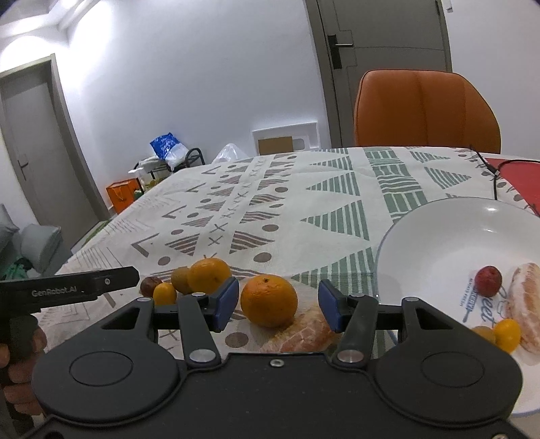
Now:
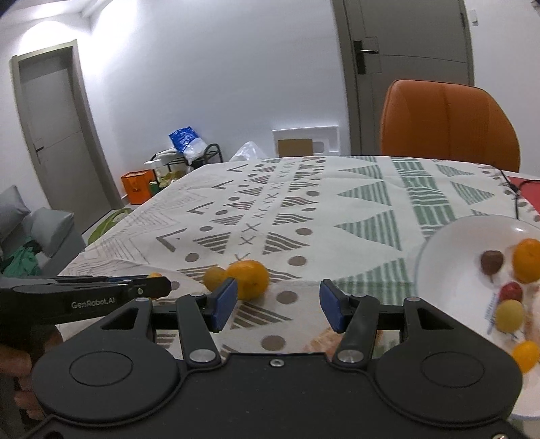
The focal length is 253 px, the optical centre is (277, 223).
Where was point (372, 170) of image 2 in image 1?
[342, 162]
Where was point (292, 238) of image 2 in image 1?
[258, 235]
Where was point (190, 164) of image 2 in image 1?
[172, 171]
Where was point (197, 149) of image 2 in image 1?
[179, 155]
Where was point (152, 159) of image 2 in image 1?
[135, 167]
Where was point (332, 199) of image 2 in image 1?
[301, 193]
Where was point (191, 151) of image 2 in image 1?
[173, 157]
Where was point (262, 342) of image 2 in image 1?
[226, 339]
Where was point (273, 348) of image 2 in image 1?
[238, 345]
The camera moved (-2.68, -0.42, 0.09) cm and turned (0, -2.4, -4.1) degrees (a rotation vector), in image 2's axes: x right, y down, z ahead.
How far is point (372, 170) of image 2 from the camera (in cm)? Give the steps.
Match in image 1: (342, 162)
Lens distortion: too large to triangulate
Estimated depth ≈ 39.7 cm
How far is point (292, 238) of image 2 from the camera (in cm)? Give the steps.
Match in image 1: (258, 235)
Lens distortion: small
Without the rotation = (258, 235) rotated by (0, 2.4, 4.1) degrees = (268, 234)
Disparity in x = 268 - 292 = -24 px
Pixels from centre = 268 - 277 = -9 px
Depth = (focal length · move right - pixels from centre · move ahead) / disparity = (253 · (-2.68) - (-9) · 0.09) / (-24) = (-678.04 - (-0.81)) / (-24) = -677.23 / (-24) = 28.2 cm
